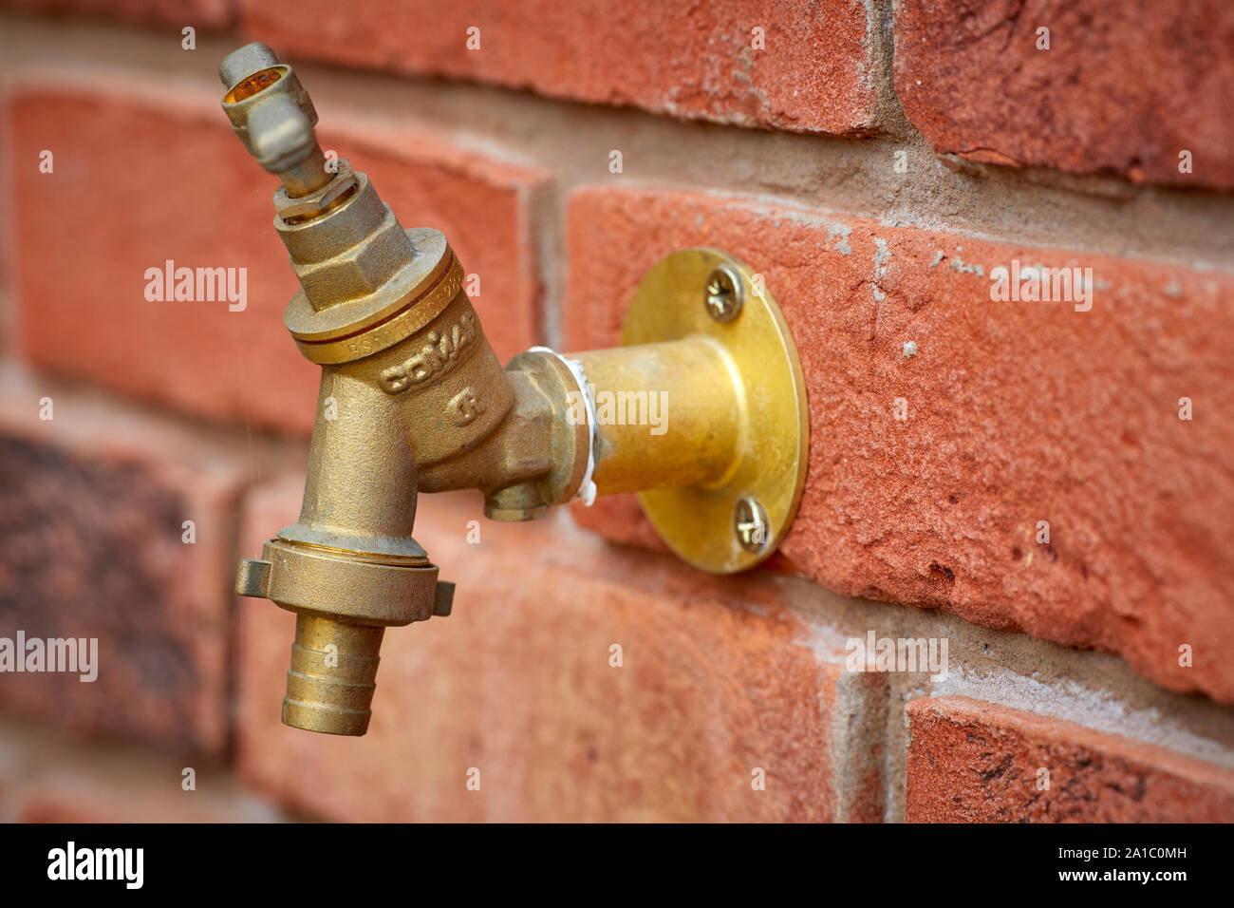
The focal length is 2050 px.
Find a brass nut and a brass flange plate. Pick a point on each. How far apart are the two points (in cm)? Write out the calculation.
Brass nut: pixel (357, 267), depth: about 32.8 cm
Brass flange plate: pixel (759, 409), depth: about 37.0 cm
Offset across the image: about 7.1 cm
Depth offset = 37.0 - 32.8 = 4.2 cm
Distance = sqrt(offset across the image^2 + depth offset^2) = sqrt(7.1^2 + 4.2^2) = 8.2 cm
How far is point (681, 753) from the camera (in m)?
0.40
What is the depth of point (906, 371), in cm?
34.6
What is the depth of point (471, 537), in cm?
43.7
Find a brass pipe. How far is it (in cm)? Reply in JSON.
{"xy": [663, 414], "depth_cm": 36.4}
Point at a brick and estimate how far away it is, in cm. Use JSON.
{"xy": [564, 690], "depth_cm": 41.8}
